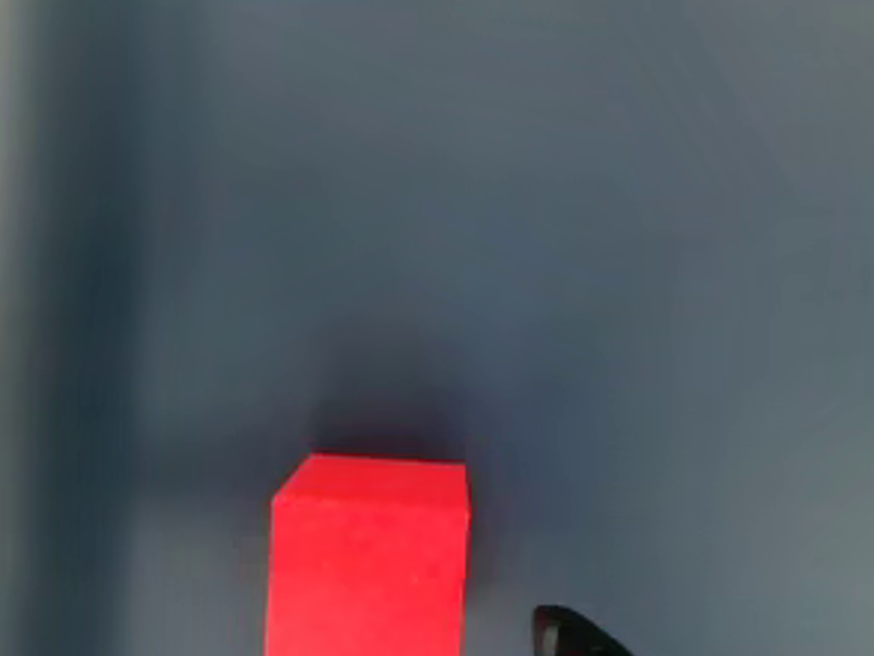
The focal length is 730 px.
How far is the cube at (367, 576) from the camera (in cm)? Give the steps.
Physical size ≈ 3.2 cm
Endpoints: (270, 570), (463, 583)
Size in the image = √((463 − 270)² + (583 − 570)²) = 193 px
Depth = focal length × physical size / size in the image = 730 × 3.2 / 193 = 12.1 cm
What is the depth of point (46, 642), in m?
0.162
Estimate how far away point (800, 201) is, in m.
0.151
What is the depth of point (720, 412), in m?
0.155
